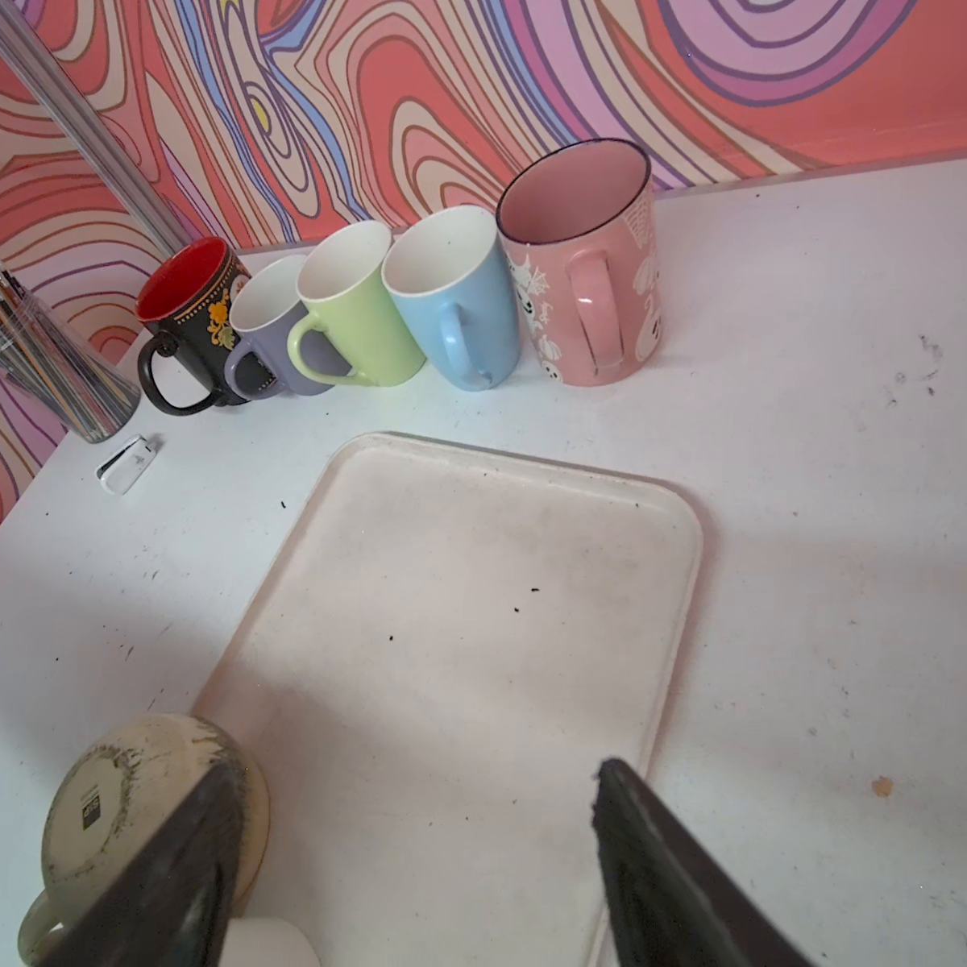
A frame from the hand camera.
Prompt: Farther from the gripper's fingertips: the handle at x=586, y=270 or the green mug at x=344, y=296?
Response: The green mug.

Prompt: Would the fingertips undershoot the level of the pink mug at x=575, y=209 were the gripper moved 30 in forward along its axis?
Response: No.

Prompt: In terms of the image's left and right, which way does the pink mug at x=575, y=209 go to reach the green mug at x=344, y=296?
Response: Left.

